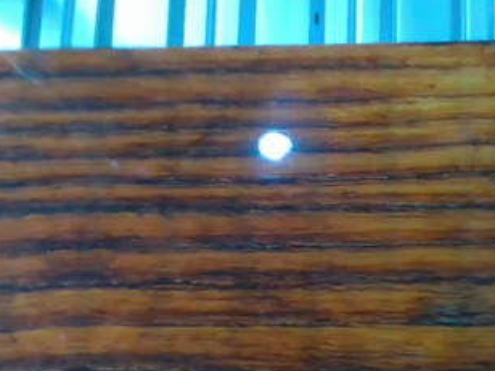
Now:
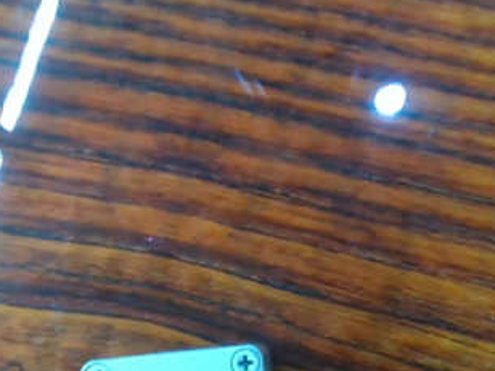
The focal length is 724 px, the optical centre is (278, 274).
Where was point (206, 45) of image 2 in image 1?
[74, 158]
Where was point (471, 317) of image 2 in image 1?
[389, 357]
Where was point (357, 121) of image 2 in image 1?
[238, 197]
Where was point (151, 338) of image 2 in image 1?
out of view
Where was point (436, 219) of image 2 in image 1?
[334, 272]
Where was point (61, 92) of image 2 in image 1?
out of view
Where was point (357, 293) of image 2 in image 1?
[277, 361]
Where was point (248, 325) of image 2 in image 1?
out of view
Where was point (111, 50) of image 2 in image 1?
out of view
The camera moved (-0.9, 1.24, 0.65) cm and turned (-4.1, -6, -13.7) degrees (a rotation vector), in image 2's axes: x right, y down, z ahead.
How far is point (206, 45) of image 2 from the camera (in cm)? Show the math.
Same point in image 1: (74, 158)
Lens distortion: small
Corrected for the turn = (74, 158) rotated by (4.1, 6, 13.7) degrees = (189, 72)
Disparity in y = 72 − 45 = 27 px
Pixels from centre = 72 − 274 = -202 px
Depth = (focal length × move down − pixels from centre × move ahead) / disparity = (724 × 1.24 − (-202) × 0.65) / 27 = (897.76 − (-131.3)) / 27 = 1029.06 / 27 = 38.1 cm
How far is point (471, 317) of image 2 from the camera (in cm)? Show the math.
Same point in image 1: (389, 357)
Lens distortion: small
Corrected for the turn = (389, 357) rotated by (4.1, 6, 13.7) degrees = (449, 340)
Disparity in y = 340 − 317 = 23 px
Pixels from centre = 340 − 274 = 66 px
Depth = (focal length × move down − pixels from centre × move ahead) / disparity = (724 × 1.24 − 66 × 0.65) / 23 = (897.76 − 42.9) / 23 = 854.86 / 23 = 37.2 cm
